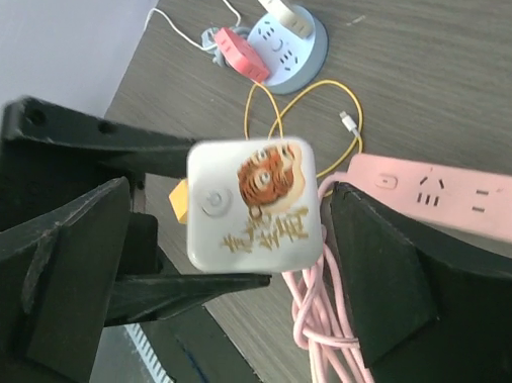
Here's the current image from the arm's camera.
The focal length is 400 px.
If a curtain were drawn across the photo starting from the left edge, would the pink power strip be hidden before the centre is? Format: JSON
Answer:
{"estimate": "no"}
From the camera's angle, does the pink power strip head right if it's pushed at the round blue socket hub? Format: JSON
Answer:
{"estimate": "no"}
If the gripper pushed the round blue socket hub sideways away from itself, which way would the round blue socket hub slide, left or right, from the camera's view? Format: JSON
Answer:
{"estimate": "right"}
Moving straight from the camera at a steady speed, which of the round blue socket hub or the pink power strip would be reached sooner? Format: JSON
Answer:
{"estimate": "the pink power strip"}
